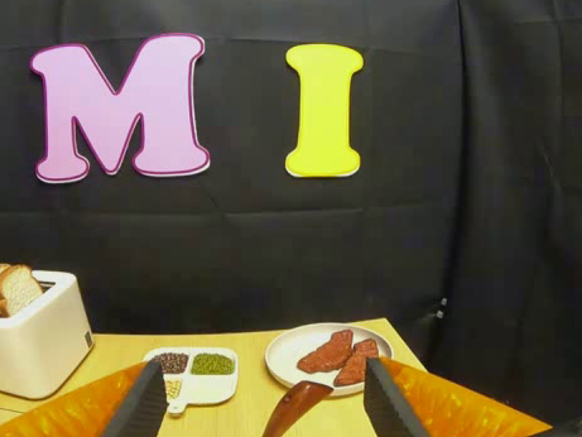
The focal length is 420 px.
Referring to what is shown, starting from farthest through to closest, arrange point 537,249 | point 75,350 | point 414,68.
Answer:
point 414,68 → point 537,249 → point 75,350

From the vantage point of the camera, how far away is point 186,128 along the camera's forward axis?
0.75 m

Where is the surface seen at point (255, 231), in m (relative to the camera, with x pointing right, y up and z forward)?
(-0.072, -0.032, 0.834)

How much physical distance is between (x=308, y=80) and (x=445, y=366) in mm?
908

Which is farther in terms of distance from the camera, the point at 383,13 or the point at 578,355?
the point at 383,13

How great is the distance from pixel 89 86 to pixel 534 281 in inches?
40.59

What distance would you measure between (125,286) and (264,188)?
371 mm

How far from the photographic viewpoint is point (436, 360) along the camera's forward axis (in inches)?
40.57

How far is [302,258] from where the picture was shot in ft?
2.89

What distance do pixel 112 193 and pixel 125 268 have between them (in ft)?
0.58

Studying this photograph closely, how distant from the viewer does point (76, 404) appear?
0.10m

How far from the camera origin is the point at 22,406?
45.5 centimetres

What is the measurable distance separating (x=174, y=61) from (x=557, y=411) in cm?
118.0

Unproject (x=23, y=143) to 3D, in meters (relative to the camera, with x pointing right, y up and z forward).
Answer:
(-0.530, 0.159, 0.664)

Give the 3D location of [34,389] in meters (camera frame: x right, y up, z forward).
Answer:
(-0.375, -0.305, 0.468)

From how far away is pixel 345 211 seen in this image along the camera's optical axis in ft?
2.92

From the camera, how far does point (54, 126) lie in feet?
2.20

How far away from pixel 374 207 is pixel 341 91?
30.3 cm

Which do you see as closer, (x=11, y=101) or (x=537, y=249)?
(x=11, y=101)

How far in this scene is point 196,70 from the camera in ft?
2.38

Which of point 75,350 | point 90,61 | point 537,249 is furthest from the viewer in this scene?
point 537,249

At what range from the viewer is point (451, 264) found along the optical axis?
40.13 inches

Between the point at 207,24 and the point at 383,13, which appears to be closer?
the point at 207,24
